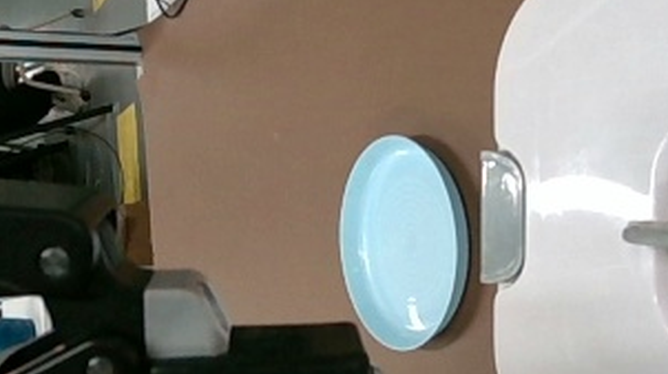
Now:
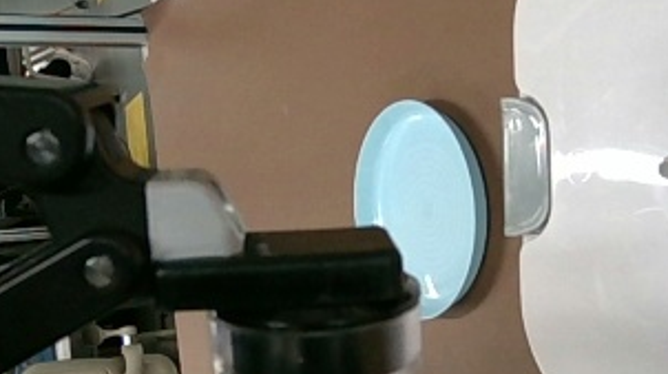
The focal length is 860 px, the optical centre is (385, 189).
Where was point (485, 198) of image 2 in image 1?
[467, 234]
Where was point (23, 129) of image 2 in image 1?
[38, 245]
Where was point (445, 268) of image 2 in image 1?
[427, 301]
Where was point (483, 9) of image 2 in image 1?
[470, 52]
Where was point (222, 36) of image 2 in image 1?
[216, 60]
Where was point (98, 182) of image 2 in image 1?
[101, 288]
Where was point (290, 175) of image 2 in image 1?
[279, 201]
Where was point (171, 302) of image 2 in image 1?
out of view
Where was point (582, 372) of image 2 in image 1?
out of view
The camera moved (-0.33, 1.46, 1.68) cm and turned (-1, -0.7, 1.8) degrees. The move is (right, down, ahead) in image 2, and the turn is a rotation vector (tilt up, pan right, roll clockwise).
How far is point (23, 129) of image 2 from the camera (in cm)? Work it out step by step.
In image 1: (38, 245)
Lens distortion: small
With the camera's turn undone = (38, 245) rotated by (1, 0.7, -1.8) degrees = (52, 240)
Disparity in y = 240 - 129 = 111 px
Pixels from centre = 240 - 189 = 51 px
Depth = (focal length · move down - pixels from centre · move ahead) / disparity = (860 · 1.46 - 51 · 1.68) / 111 = (1255.6 - 85.68) / 111 = 1169.92 / 111 = 10.5 cm
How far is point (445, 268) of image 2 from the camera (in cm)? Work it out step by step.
In image 1: (427, 301)
Lens distortion: small
With the camera's turn undone = (427, 301) rotated by (1, 0.7, -1.8) degrees = (441, 284)
Disparity in y = 284 - 268 = 16 px
Pixels from centre = 284 - 189 = 95 px
Depth = (focal length · move down - pixels from centre · move ahead) / disparity = (860 · 1.46 - 95 · 1.68) / 16 = (1255.6 - 159.6) / 16 = 1096 / 16 = 68.5 cm
